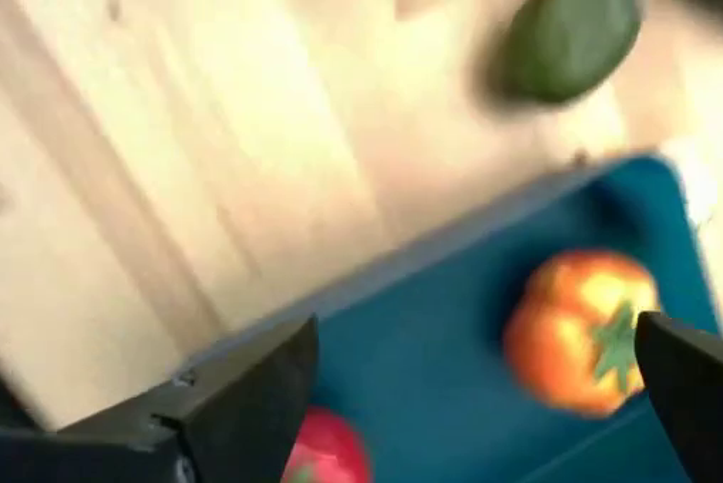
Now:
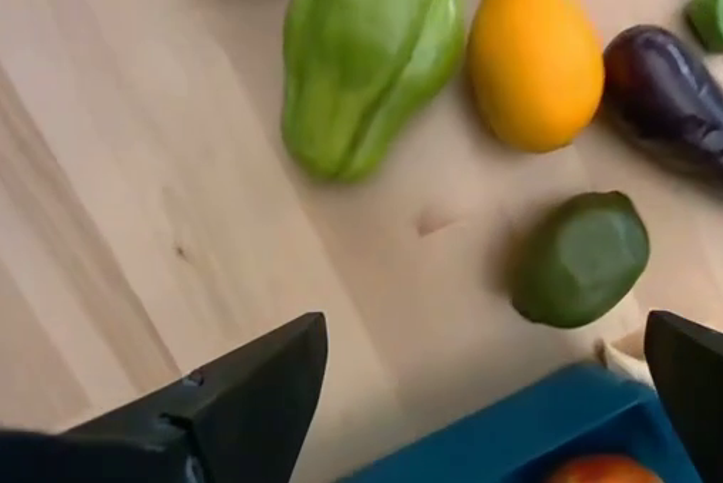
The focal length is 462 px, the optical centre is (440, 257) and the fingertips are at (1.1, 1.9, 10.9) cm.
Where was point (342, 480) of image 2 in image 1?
[317, 290]
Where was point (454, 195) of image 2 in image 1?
out of view
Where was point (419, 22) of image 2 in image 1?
out of view
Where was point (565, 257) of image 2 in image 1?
[563, 12]
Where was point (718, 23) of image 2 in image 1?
out of view
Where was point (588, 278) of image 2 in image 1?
[587, 32]
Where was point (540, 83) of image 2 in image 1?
out of view
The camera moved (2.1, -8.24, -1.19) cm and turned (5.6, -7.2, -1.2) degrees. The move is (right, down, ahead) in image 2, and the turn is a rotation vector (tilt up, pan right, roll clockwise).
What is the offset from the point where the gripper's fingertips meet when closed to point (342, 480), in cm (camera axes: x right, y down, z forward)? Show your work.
Match in image 1: (317, 290)
Lens distortion: small
With the camera's turn undone = (317, 290) rotated by (-5.6, 7.2, 1.2) degrees = (375, 333)
Shift in y = 333 - 480 = -147 px
Pixels from centre = 333 - 257 = 76 px
Depth = (focal length * move down - pixels from centre * move ahead) / shift = (462 * (-8.24) - 76 * (-1.19)) / (-147) = (-3806.88 - (-90.44)) / (-147) = -3716.44 / (-147) = 25.3 cm
Right of the camera = (x - centre x) * depth / focal length = (342 - 440) * 25.3 / 462 = -5.4 cm
Down from the camera = (y - centre y) * depth / focal length = (480 - 257) * 25.3 / 462 = 12.2 cm
From the fingertips = (right, down, depth) - fingertips = (-5.4, 12.2, 25.3) - (1.1, 1.9, 10.9) = (-6.5, 10.3, 14.4) cm
Between the fingers? no
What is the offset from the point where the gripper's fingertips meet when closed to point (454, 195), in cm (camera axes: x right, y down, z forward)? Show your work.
Match in image 1: out of view, so can't triangulate
Estimated depth ~ 24.0 cm
Right of the camera = (x - centre x) * depth / focal length = (454 - 440) * 24.0 / 462 = 0.7 cm
Down from the camera = (y - centre y) * depth / focal length = (195 - 257) * 24.0 / 462 = -3.2 cm
From the fingertips = (right, down, depth) - fingertips = (0.7, -3.2, 24.0) - (1.1, 1.9, 10.9) = (-0.4, -5.1, 13.1) cm
Between the fingers? no
